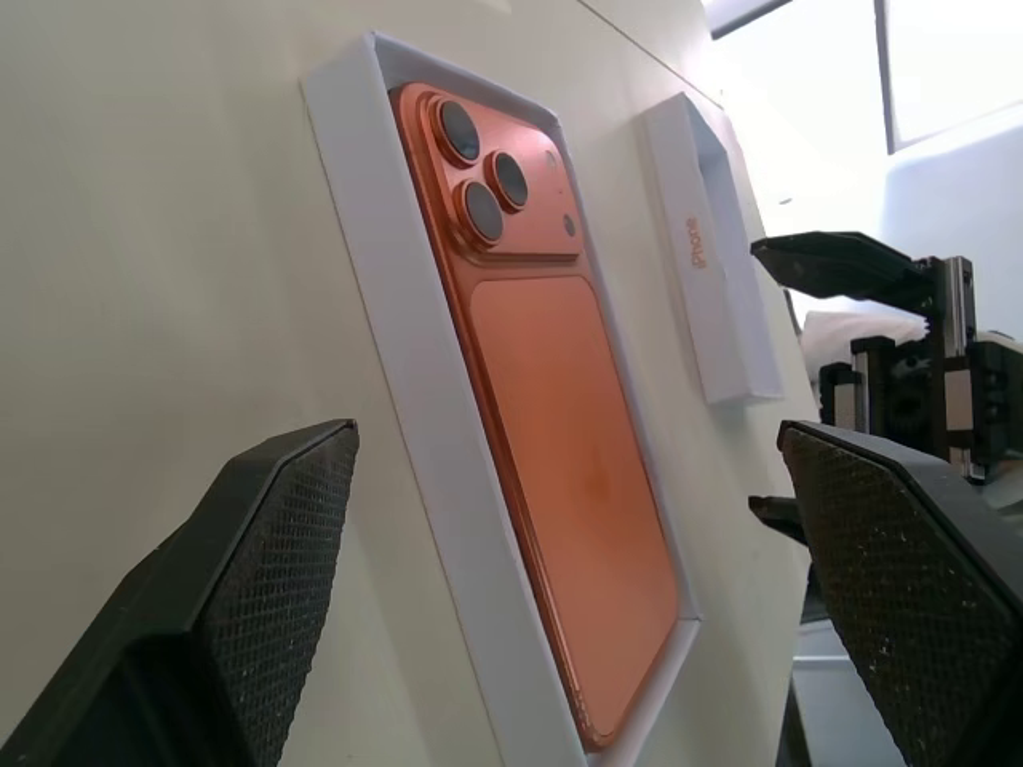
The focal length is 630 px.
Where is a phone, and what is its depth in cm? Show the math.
Pixel: (499, 206)
Edge pixels: (469, 102), (637, 690)
Span in pixels = sqrt((637 - 469)^2 + (690 - 102)^2) = 612 px
Real span ≈ 17.3 cm
Distance = focal length * real span / span in pixels = 630 * 17.3 / 612 = 17.8 cm
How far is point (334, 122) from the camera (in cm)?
14.4
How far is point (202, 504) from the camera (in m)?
0.067
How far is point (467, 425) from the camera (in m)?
0.140
